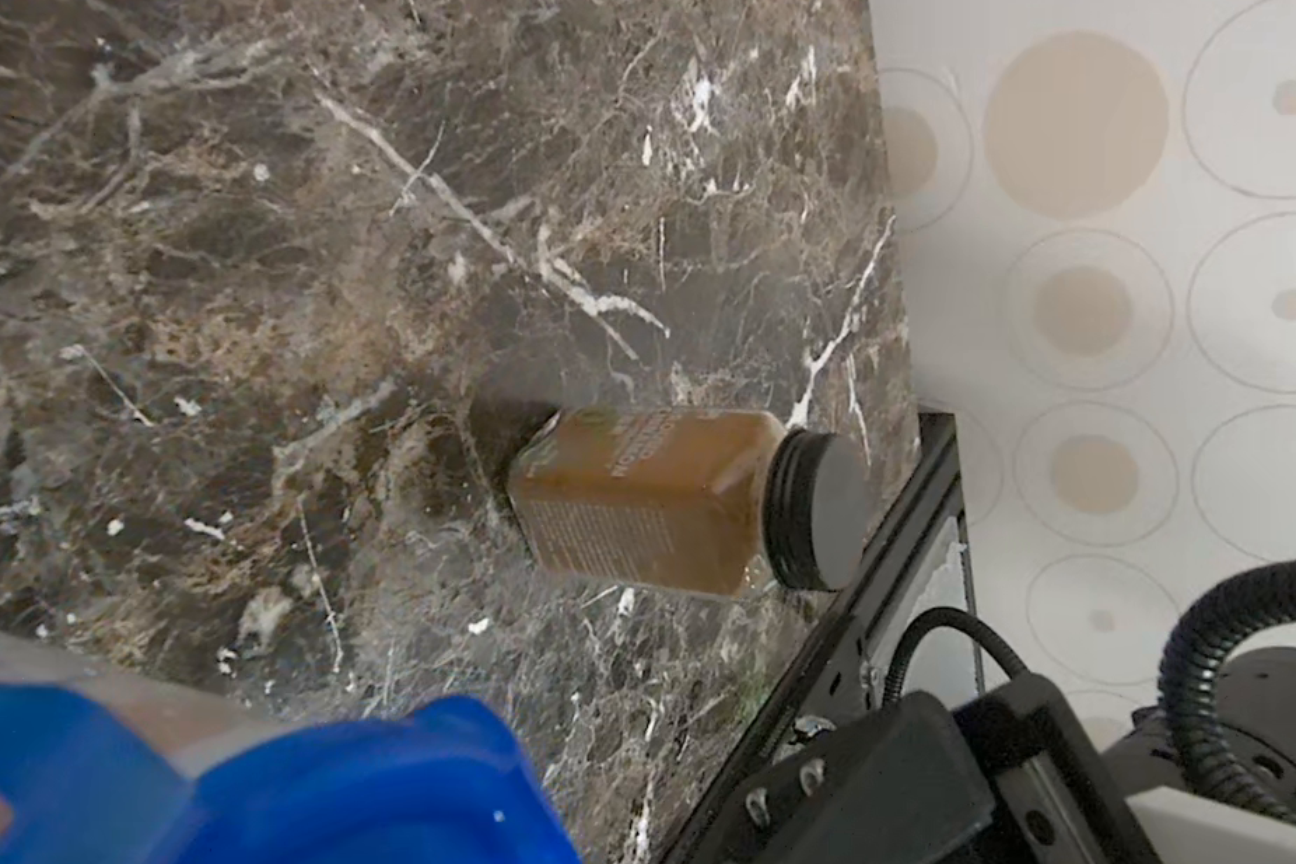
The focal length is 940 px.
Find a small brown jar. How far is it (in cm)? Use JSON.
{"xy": [672, 497], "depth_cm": 26.8}
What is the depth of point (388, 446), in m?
0.267
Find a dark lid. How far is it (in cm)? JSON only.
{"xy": [812, 497], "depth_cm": 25.0}
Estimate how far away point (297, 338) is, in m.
0.243
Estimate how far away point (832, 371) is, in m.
0.513
